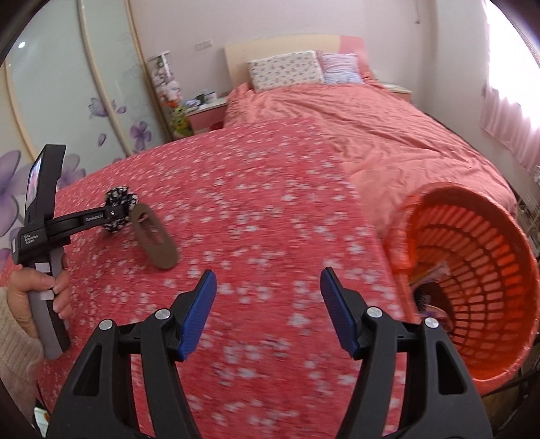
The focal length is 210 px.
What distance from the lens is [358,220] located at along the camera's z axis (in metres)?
0.195

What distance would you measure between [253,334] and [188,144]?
0.390 m

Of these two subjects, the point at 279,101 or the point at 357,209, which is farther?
the point at 279,101

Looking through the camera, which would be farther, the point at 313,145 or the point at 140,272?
the point at 313,145

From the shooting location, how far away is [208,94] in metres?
1.784

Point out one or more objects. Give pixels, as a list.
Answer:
- flowered wardrobe door (68, 84)
- orange basket (473, 270)

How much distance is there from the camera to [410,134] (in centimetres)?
82.8

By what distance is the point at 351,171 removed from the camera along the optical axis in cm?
65.6

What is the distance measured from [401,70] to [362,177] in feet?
8.010

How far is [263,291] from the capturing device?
161mm

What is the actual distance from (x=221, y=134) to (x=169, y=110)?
1.995 m

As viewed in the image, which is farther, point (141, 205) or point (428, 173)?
point (428, 173)

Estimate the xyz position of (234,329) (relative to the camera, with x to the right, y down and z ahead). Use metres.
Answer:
(-0.027, 0.083, 0.141)

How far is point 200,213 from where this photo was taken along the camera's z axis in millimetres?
235

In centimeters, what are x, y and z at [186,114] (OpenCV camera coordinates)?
(-80.5, -101.4, 170.2)

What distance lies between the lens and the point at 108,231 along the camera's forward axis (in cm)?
24.0

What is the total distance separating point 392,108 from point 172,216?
59.74 inches

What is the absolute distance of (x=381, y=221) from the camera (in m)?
0.492
